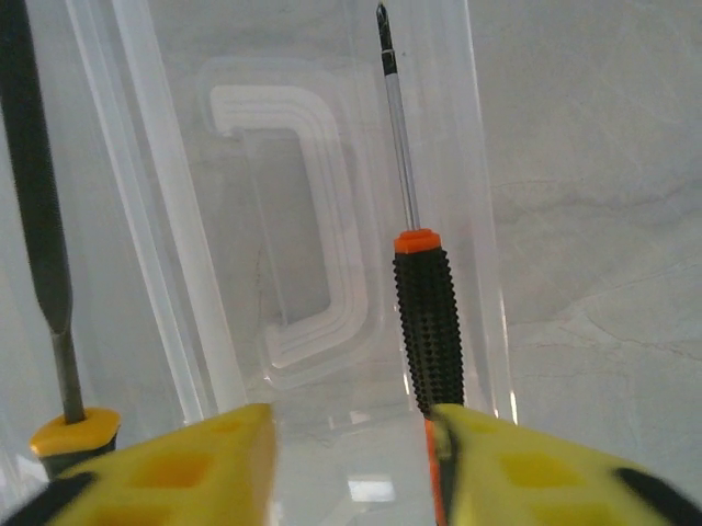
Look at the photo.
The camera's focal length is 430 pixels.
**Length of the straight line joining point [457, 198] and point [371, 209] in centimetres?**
About 4.5 cm.

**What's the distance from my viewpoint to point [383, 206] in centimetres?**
About 21.5 cm.

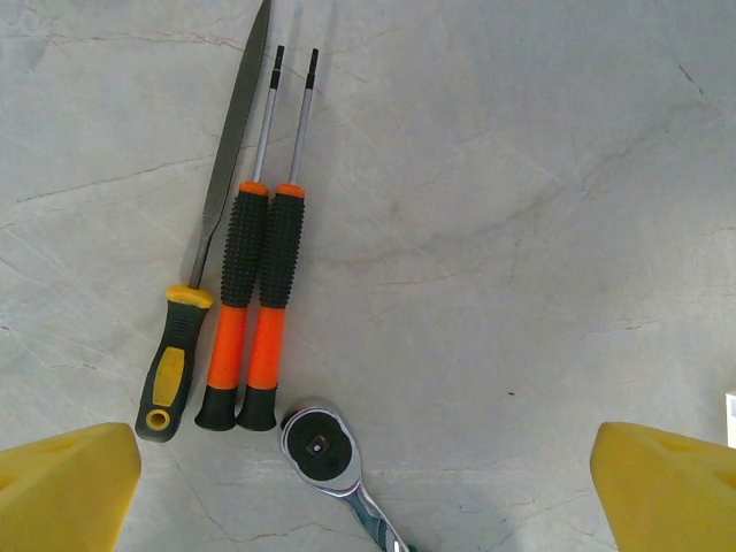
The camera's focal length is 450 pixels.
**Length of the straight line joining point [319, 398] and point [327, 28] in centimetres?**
About 14.7 cm.

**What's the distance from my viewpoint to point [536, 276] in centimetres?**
About 19.9 cm.

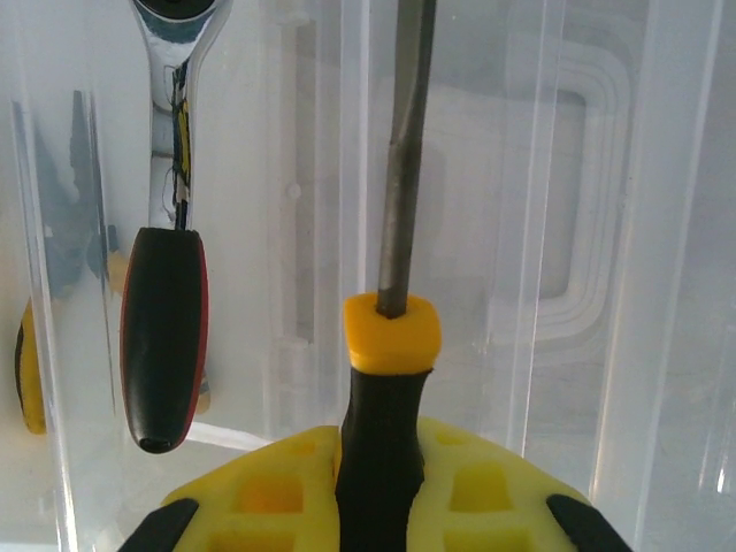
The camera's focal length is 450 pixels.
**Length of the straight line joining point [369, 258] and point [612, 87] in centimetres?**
About 12.8 cm.

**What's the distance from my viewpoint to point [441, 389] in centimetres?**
About 22.2 cm.

